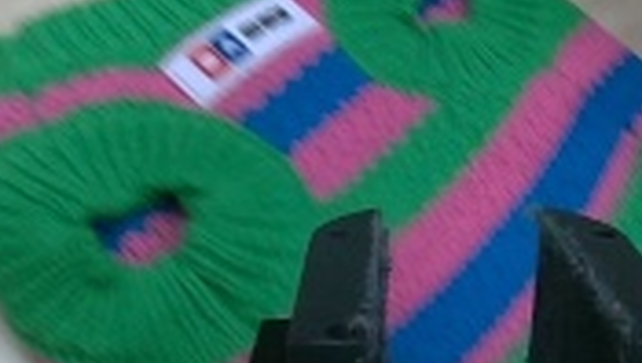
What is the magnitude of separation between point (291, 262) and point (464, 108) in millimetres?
63

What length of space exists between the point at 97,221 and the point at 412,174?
2.68 inches

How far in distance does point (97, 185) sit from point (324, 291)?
3.60 inches

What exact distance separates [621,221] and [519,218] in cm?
2.7

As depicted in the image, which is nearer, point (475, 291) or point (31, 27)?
point (475, 291)

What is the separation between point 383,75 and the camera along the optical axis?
195 mm

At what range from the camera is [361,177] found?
0.177m

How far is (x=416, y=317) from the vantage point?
0.160m

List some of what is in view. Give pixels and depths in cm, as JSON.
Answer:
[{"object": "white label", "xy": [243, 45], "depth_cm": 19.1}]

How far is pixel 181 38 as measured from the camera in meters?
0.191

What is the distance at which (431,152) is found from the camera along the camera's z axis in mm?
185

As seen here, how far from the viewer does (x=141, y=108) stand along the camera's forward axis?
0.177 m

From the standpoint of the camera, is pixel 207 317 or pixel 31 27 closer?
pixel 207 317

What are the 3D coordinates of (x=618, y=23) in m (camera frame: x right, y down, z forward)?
(0.089, -0.047, 0.233)

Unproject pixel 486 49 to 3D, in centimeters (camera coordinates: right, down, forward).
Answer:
(4.3, -3.4, 20.7)

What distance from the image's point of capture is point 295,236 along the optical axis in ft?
0.536

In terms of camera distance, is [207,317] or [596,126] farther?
[596,126]

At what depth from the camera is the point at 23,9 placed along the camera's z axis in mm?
198
